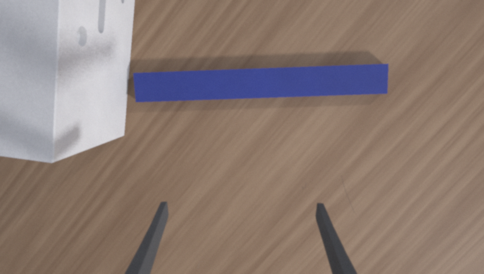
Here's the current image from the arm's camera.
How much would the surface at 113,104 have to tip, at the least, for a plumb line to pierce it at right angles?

90 deg

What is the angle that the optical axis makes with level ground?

81 deg

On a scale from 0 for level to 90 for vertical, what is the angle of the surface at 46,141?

0 deg

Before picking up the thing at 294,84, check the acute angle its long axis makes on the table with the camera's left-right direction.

2 deg

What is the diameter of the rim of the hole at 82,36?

0.3 inches

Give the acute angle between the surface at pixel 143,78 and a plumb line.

90 deg

